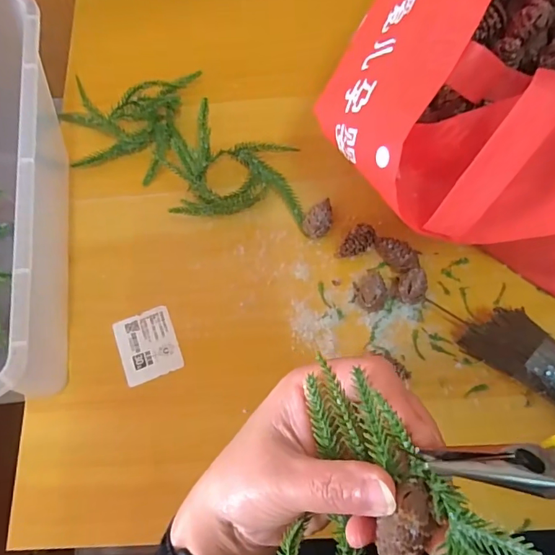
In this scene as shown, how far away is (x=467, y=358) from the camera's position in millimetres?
359

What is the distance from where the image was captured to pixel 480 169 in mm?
259

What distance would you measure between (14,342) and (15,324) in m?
0.010

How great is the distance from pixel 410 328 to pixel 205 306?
171mm

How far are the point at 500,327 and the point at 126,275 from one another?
0.312m

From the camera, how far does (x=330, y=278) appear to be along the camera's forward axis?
1.301ft

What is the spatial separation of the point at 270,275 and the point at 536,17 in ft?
0.879

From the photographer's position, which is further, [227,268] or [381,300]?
[227,268]

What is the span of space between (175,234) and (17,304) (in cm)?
17.6

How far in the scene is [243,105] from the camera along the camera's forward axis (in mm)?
478

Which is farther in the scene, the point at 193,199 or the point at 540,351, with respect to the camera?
the point at 193,199

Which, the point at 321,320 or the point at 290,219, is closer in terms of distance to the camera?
the point at 321,320

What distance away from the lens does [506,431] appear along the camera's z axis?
0.336m

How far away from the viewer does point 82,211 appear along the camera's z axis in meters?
0.443

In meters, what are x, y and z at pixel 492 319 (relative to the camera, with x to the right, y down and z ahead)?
(0.163, 0.032, 0.347)

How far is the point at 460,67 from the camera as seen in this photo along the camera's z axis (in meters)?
0.255

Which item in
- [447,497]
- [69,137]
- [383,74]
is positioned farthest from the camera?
[69,137]

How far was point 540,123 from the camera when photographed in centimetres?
24.0

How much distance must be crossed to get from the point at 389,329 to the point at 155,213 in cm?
23.4

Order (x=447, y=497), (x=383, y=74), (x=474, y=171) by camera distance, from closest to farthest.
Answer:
(x=447, y=497) → (x=474, y=171) → (x=383, y=74)

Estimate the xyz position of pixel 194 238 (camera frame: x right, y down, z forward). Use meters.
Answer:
(-0.074, -0.034, 0.423)

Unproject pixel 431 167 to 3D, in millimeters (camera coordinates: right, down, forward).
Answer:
(104, -73, 318)

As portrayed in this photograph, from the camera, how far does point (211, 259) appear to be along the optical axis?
41.3cm
